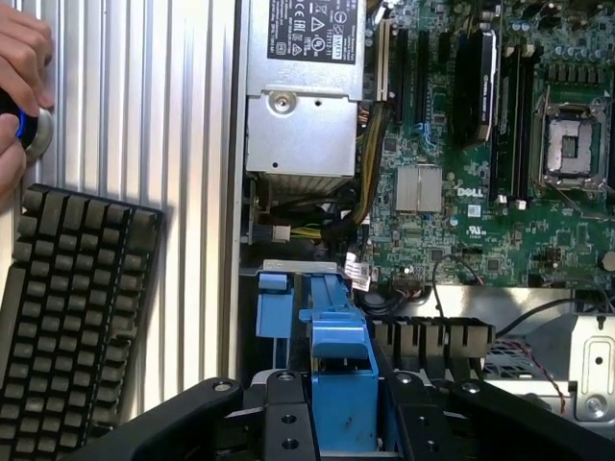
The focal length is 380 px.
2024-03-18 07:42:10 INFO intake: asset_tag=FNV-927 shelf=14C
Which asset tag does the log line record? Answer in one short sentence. The asset tag recorded is FNV-927.
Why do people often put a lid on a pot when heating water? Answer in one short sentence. A lid keeps heat in, so the water boils sooner.
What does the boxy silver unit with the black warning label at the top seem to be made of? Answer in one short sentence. Its casing seems to be made of metal.
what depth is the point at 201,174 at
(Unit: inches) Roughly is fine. 15 inches
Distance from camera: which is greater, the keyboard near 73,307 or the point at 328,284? The keyboard near 73,307
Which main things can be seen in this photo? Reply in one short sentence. There is an open computer chassis with a green circuit board, a keyboard, some blue parts, cables, a black gripper and a person's fingers on a round knob.
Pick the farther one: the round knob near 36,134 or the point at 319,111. The round knob near 36,134
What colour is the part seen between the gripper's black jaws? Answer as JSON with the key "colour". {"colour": "blue"}
